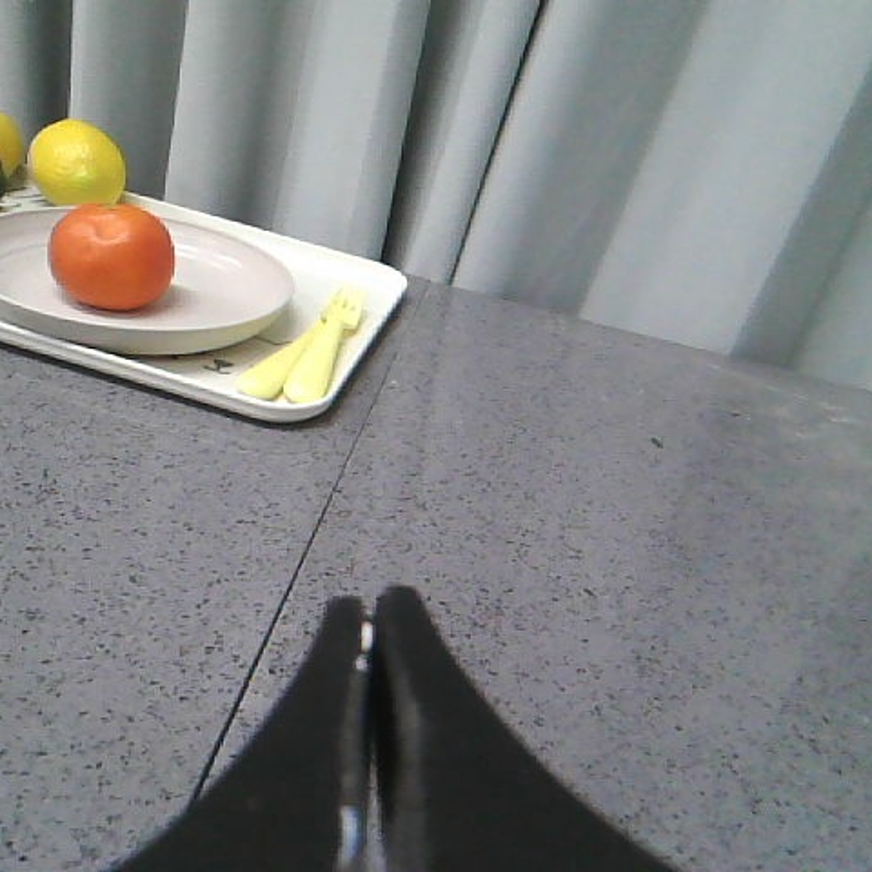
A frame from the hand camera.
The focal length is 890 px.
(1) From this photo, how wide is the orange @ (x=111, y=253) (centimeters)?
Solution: approx. 6.8 centimetres
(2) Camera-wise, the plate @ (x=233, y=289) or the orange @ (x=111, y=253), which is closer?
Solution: the orange
